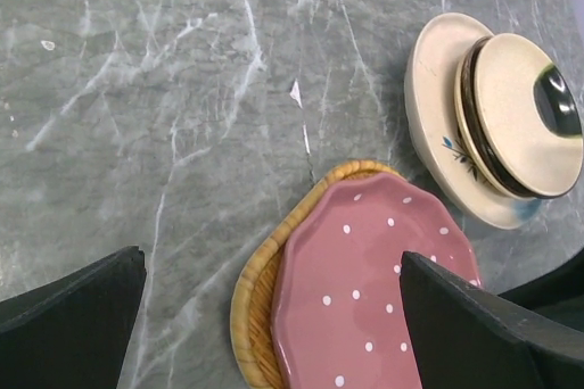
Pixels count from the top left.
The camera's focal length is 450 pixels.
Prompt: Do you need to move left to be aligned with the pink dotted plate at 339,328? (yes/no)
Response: no

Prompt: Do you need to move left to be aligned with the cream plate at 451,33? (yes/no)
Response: no

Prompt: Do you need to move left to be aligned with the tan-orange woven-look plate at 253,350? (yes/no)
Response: yes

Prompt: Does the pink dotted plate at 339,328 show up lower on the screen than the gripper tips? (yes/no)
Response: yes

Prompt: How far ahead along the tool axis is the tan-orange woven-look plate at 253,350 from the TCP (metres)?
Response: about 0.018 m

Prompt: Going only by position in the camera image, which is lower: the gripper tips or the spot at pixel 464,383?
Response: the spot at pixel 464,383

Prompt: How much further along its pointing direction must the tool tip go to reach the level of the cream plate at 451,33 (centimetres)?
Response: about 30.5 cm

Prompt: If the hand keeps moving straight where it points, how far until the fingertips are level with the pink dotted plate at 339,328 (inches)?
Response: about 1.6 in

